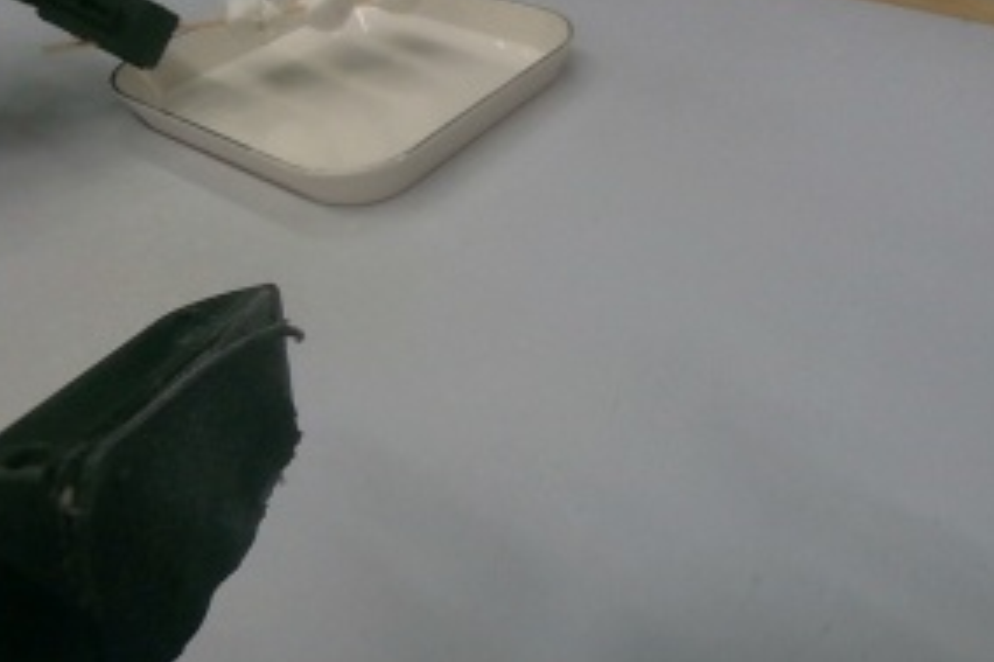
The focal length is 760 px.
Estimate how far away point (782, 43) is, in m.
0.359
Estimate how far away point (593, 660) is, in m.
0.151
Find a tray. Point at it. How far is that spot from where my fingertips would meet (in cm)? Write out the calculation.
Where the fingertips would meet: pixel (640, 317), depth ≈ 11.2 cm
Tray: pixel (341, 106), depth ≈ 31.5 cm
Forward = object depth - fingertip depth = 31.5 - 11.2 = 20.3 cm
Right of the fingertips ≈ -10.8 cm
Down from the fingertips ≈ -7.5 cm
Straight-line distance = sqrt(forward^2 + right^2 + down^2) = sqrt(20.3^2 + (-10.8)^2 + (-7.5)^2) = 24.2 cm
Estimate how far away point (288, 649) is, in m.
0.153
